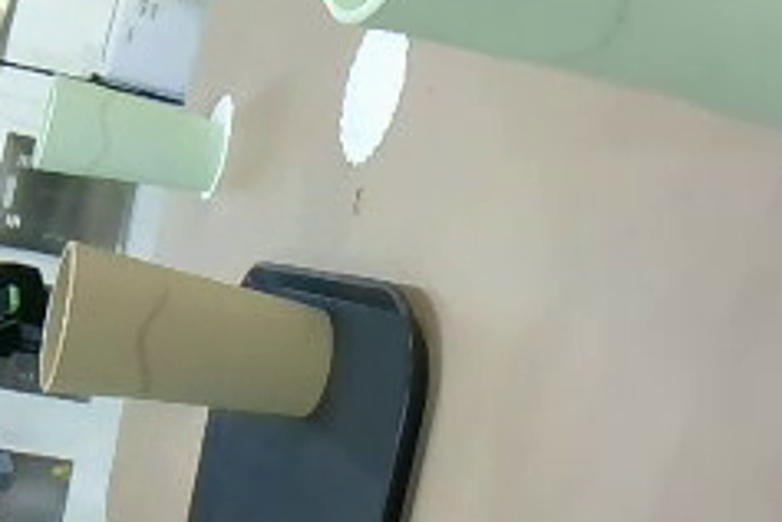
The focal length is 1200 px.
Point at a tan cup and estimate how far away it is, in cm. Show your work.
Location: (143, 332)
Edge pixels: (52, 317), (331, 346)
Apparent size = √((331 - 52)² + (346 - 317)²) = 281 px
Real size ≈ 16.2 cm
Depth = focal length × real size / apparent size = 1200 × 16.2 / 281 = 69.2 cm
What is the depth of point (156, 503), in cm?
105.5
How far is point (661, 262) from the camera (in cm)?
40.3
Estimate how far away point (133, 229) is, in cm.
443.9
